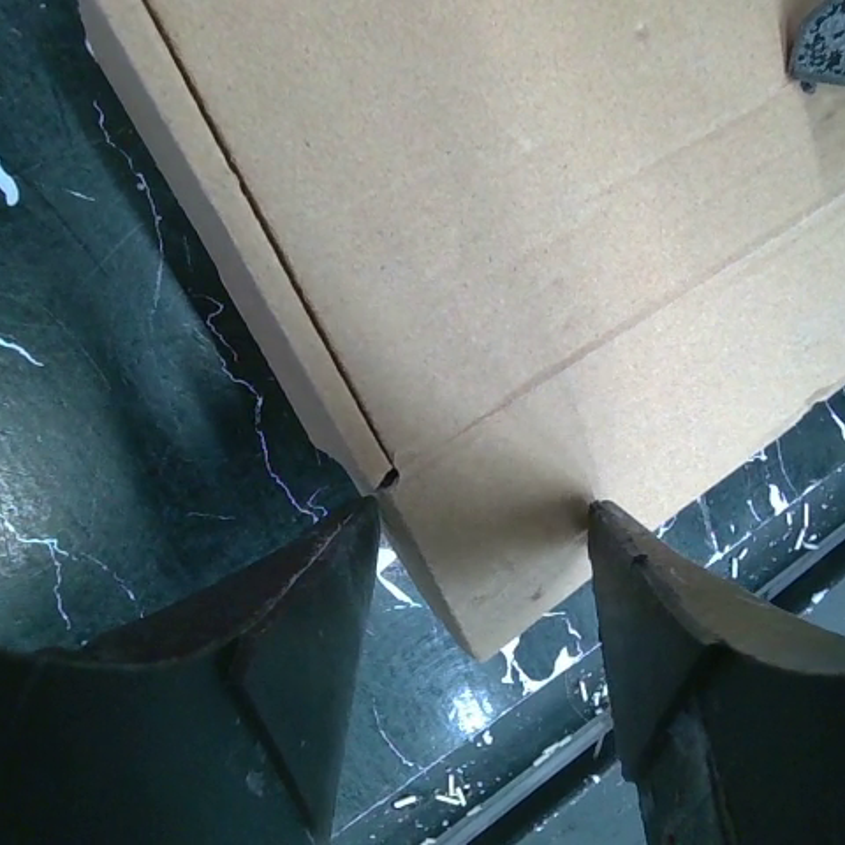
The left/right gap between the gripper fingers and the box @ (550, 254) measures 14 millimetres to the right.
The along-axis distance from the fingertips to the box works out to 30 millimetres.
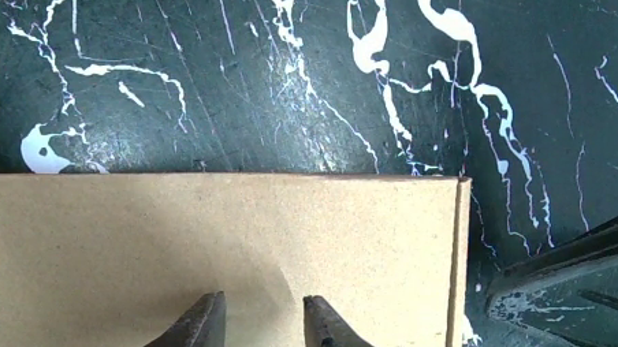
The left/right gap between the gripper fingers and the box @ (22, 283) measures 57 millimetres to the left.
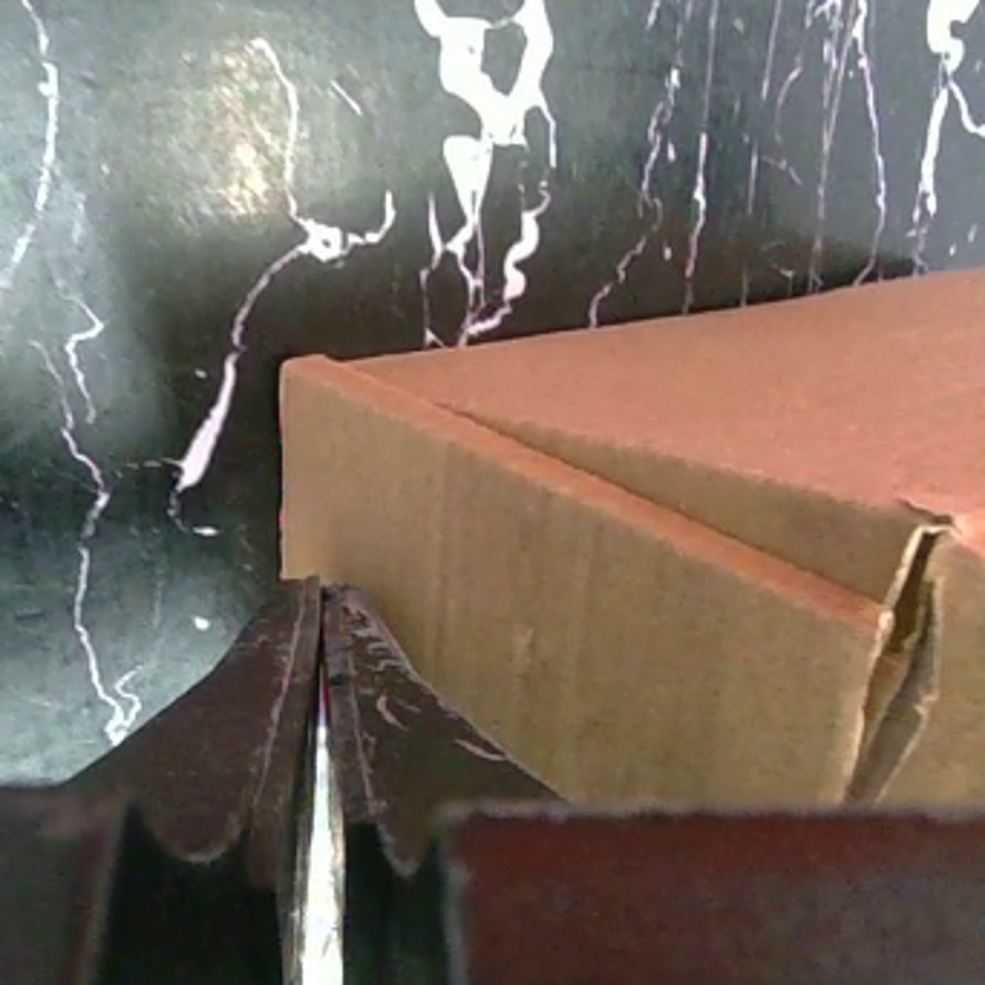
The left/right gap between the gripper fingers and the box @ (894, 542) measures 47 millimetres to the right.
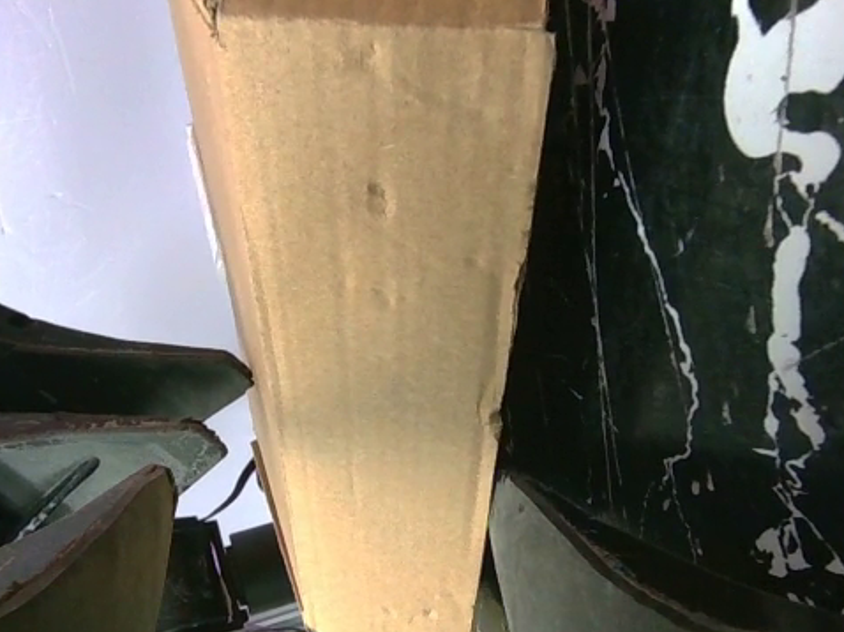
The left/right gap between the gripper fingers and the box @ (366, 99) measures 5 millimetres to the right.
